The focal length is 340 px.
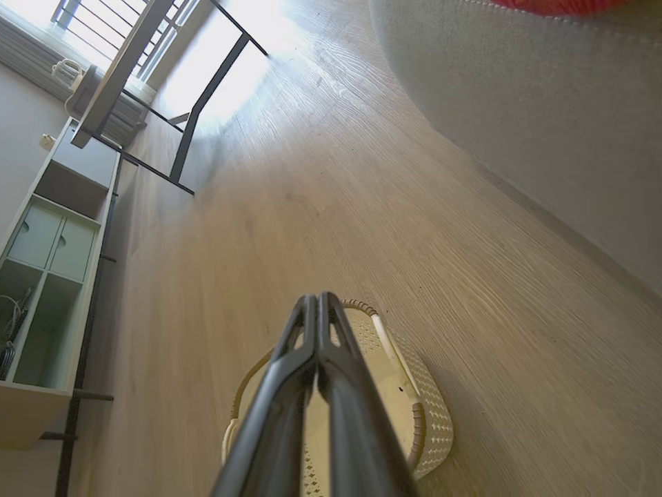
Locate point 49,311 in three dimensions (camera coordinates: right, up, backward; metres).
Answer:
(-1.294, -0.291, -1.484)

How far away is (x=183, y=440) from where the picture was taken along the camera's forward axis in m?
0.836

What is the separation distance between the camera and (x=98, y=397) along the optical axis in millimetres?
1217

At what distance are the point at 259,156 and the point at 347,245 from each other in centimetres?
60.5

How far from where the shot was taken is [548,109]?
21.0 centimetres

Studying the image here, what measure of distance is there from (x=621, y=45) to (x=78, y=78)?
11.162ft

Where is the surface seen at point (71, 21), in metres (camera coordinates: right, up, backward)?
(-2.093, 1.833, -2.557)

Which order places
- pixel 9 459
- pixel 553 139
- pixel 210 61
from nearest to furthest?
pixel 553 139
pixel 9 459
pixel 210 61

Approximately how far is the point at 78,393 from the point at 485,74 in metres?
1.522

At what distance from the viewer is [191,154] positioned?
169.5cm

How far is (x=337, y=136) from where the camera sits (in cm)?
89.2

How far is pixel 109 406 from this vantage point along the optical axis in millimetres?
1219

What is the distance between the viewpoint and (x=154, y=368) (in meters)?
1.091

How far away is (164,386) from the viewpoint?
1002 mm

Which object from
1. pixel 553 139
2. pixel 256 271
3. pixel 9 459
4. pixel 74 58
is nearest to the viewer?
pixel 553 139

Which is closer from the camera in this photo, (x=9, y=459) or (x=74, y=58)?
(x=9, y=459)

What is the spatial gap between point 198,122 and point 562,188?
1898 millimetres

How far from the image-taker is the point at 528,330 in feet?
1.442

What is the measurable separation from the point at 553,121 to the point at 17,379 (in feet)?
6.156

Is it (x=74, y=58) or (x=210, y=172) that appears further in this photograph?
(x=74, y=58)

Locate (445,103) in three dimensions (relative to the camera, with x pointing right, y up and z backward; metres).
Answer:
(0.109, 0.138, -0.327)

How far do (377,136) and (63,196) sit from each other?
6.465 feet

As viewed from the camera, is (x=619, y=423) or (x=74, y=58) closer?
(x=619, y=423)
